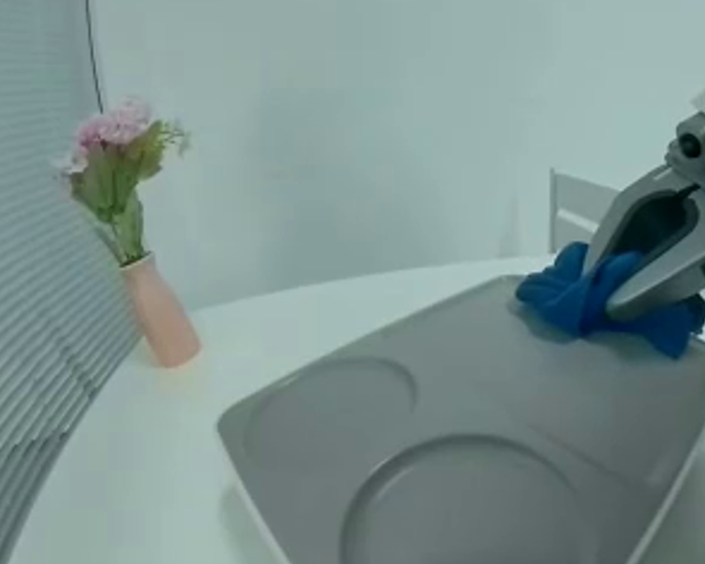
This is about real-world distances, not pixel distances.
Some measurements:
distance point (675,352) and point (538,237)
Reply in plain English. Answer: Straight line: 109.5 cm.
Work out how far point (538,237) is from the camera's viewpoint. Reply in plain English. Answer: Approximately 113.4 cm.
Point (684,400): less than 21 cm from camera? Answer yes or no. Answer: Yes
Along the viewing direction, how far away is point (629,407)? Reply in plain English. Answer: Roughly 12.3 cm from the viewpoint.
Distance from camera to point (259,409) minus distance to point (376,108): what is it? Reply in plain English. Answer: Approximately -86.0 cm.
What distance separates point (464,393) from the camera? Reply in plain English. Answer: It's roughly 15.9 cm from the lens.
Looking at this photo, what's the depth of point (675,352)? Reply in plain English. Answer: The depth is 14.7 cm.
